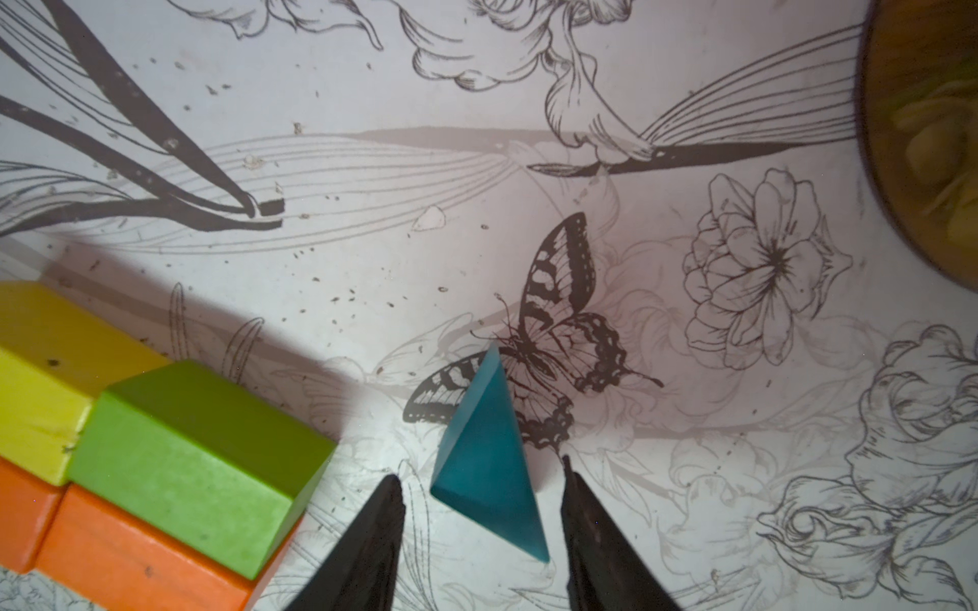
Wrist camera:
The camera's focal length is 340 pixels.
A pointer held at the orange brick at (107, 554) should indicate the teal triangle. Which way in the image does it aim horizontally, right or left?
right
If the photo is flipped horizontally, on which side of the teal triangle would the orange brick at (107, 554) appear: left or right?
right
